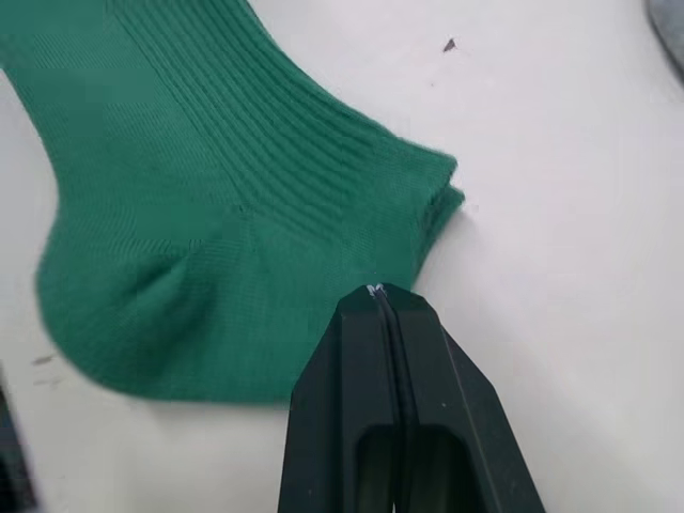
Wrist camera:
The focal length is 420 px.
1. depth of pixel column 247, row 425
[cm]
9.3
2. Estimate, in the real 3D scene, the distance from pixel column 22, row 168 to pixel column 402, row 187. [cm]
11.2
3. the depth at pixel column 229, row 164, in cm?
12.0
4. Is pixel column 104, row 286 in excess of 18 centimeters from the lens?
no
